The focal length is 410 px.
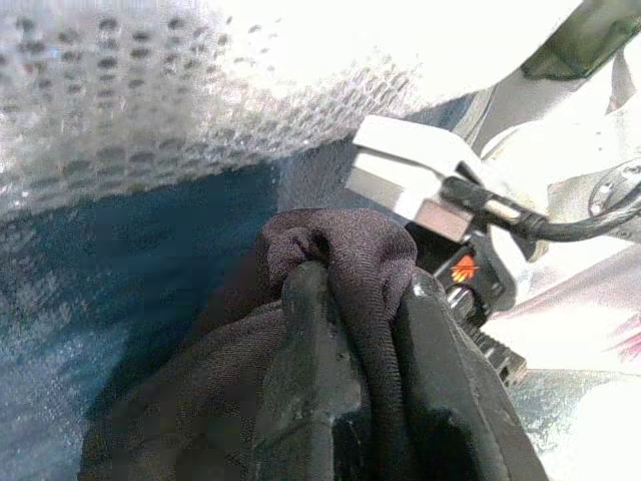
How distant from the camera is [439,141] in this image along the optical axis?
11.8cm

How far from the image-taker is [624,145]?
0.547ft

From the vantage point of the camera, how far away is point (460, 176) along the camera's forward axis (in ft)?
0.389

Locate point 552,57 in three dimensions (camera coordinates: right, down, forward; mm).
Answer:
(279, -222, 492)

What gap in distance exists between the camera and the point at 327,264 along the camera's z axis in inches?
3.36

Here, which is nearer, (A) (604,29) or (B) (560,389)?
(B) (560,389)

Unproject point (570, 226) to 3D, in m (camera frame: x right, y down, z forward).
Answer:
(0.063, -0.003, 0.103)

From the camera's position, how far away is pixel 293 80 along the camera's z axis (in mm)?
142

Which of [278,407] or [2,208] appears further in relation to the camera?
[2,208]

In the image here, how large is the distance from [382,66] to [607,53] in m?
0.436

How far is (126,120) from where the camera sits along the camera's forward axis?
11.8 cm

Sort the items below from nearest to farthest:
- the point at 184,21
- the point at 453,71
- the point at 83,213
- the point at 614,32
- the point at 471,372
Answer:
the point at 471,372 → the point at 184,21 → the point at 83,213 → the point at 453,71 → the point at 614,32

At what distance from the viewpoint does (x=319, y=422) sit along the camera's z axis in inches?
2.19

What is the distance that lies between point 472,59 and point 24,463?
36.3cm

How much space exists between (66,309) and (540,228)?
0.196m

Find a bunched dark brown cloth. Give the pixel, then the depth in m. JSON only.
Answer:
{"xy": [351, 247], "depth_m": 0.079}

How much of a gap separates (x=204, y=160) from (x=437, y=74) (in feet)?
0.454

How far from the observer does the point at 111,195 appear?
14.7cm
